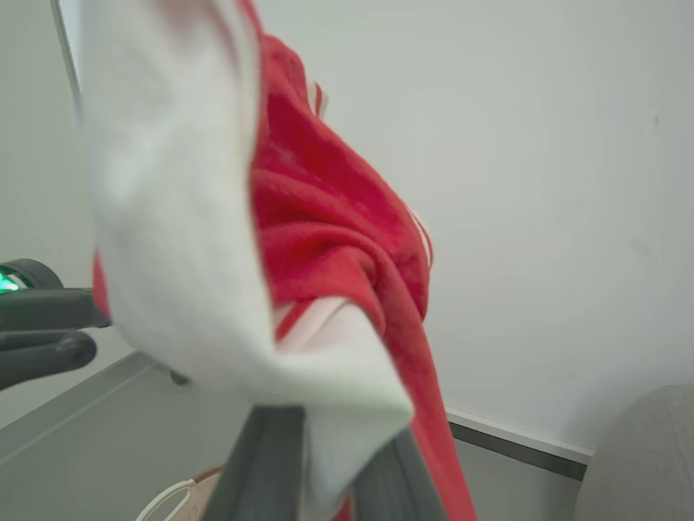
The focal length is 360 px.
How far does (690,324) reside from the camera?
0.451 m

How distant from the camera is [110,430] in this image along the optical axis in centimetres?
78.9

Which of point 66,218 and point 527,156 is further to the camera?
point 66,218

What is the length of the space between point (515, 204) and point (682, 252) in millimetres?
206

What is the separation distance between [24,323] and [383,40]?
1.870ft

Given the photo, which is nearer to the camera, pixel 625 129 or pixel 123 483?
pixel 625 129

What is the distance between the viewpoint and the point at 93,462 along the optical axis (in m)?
0.699

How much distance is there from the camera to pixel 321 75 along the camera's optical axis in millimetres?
606

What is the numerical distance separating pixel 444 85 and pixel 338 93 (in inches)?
6.91

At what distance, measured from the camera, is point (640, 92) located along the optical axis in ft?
1.368

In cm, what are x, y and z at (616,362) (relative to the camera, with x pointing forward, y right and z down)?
(50.9, 39.6, 15.0)

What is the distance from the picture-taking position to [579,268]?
50.1cm

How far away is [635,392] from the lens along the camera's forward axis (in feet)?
1.659

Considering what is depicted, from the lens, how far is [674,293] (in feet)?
1.483

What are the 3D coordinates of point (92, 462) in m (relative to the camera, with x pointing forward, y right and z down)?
(0.697, -0.560, 0.442)

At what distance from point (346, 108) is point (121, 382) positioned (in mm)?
846

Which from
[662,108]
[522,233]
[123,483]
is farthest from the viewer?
[123,483]

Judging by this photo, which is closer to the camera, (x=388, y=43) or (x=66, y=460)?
(x=388, y=43)

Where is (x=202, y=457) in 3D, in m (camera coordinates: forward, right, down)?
(0.672, -0.296, 0.403)

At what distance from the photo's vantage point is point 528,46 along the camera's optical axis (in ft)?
1.508

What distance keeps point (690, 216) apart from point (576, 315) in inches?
7.13

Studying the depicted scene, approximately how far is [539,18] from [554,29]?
2.2 cm

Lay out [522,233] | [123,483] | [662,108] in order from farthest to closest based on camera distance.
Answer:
[123,483] → [522,233] → [662,108]
